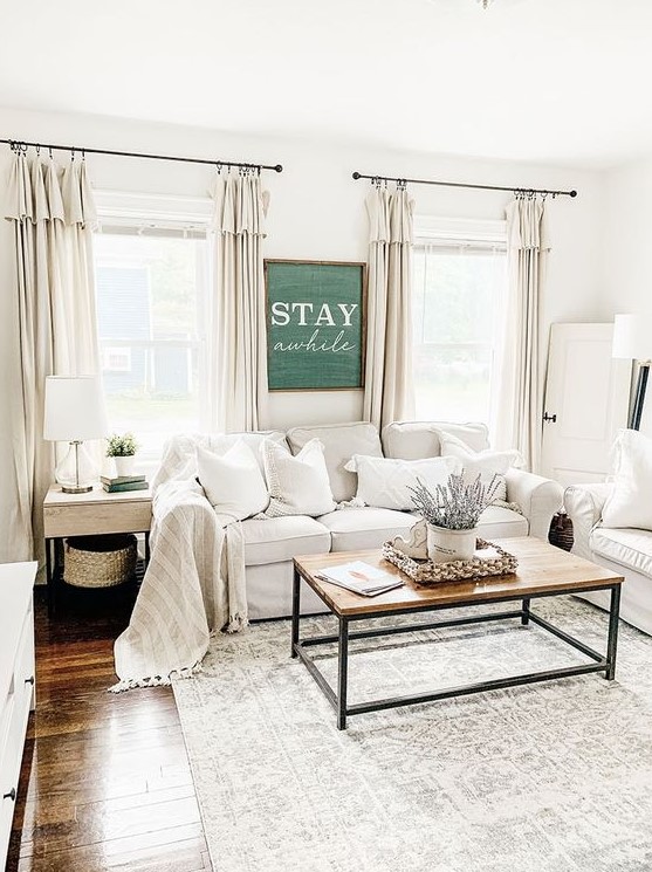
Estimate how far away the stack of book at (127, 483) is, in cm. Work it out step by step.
Edges: (101, 485), (148, 483)
True span ≈ 25.9 cm
Apparent span = √((148 - 101)² + (485 - 483)²) = 47 px
Focal length ≈ 710 px
Depth = focal length · true span / apparent span = 710 · 25.9 / 47 = 391.3 cm
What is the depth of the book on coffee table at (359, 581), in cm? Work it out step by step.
Edges: (315, 573), (403, 584)
True span ≈ 36.5 cm
Apparent span = √((403 - 315)² + (584 - 573)²) = 89 px
Depth = focal length · true span / apparent span = 710 · 36.5 / 89 = 291.2 cm
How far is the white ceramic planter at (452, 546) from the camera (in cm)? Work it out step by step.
Edges: (426, 543), (476, 543)
True span ≈ 20.7 cm
Apparent span = 476 - 426 = 50 px
Depth = focal length · true span / apparent span = 710 · 20.7 / 50 = 293.9 cm
